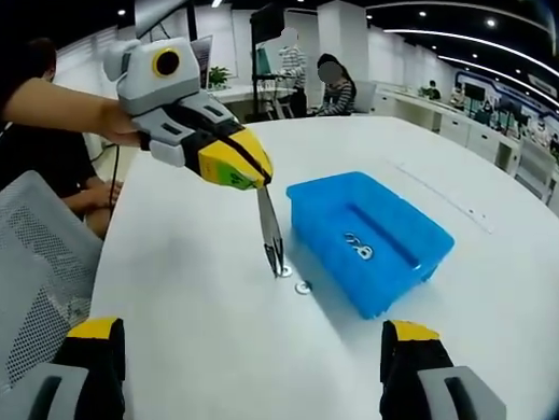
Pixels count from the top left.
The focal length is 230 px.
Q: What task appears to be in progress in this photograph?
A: Picking up small metal rings
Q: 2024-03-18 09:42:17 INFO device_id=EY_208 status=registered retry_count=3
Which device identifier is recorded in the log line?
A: EY_208
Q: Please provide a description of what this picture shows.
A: A hand-held gripper device with yellow and black parts reaches toward small metal rings on a white table beside a blue plastic bin, in an office with several people in the background.
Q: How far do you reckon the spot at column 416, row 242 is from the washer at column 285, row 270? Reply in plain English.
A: The vector from the spot at column 416, row 242 to the washer at column 285, row 270 has a length of 0.156 m.
